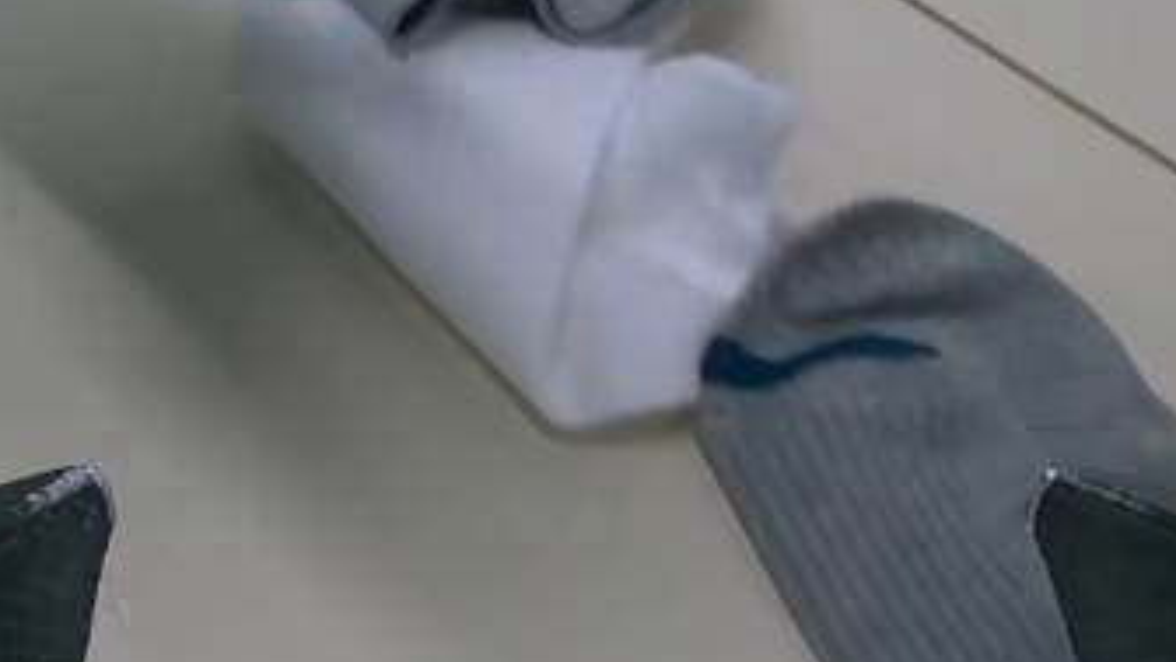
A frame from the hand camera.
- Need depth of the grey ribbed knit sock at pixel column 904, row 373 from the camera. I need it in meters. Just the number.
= 0.222
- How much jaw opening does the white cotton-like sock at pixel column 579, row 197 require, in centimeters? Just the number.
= 8.0
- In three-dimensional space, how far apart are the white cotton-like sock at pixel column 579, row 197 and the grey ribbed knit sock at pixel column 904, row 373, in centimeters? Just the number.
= 6.1
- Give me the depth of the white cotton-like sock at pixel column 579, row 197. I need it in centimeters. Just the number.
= 23.4
